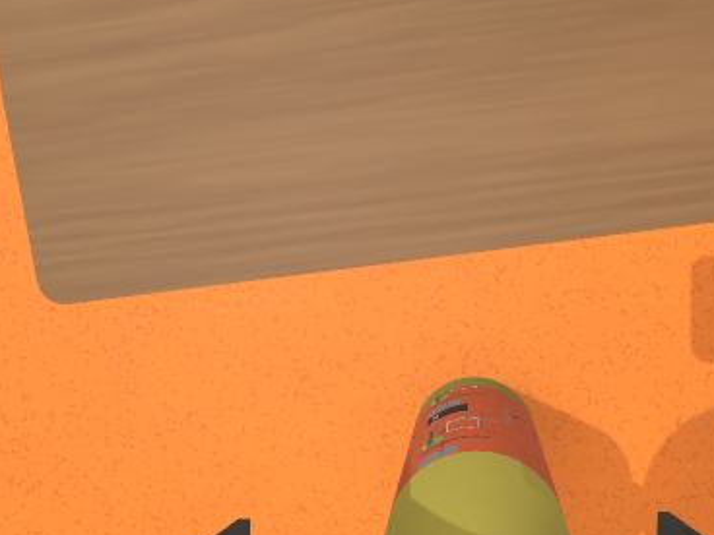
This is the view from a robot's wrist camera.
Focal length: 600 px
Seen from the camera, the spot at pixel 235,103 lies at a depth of 28.2 centimetres.
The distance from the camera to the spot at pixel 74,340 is 30.4 centimetres.
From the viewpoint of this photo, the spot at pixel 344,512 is 28.6 centimetres away.
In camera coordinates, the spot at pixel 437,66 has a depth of 26.4 centimetres.
